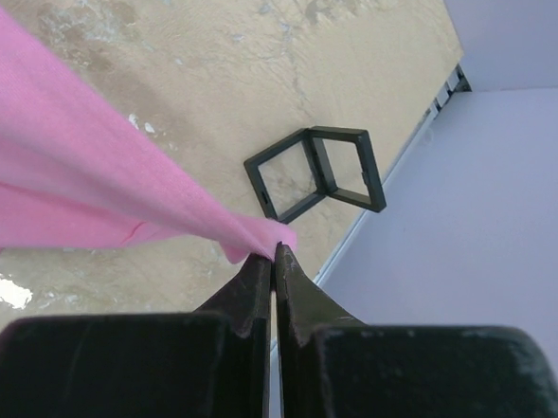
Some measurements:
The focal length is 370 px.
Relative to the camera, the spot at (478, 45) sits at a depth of 44 centimeters.
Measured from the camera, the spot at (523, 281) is 32 centimeters away.
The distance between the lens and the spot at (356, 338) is 3 centimeters.
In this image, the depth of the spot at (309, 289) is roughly 10 centimeters.
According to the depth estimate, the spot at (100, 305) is 27 centimeters from the camera.
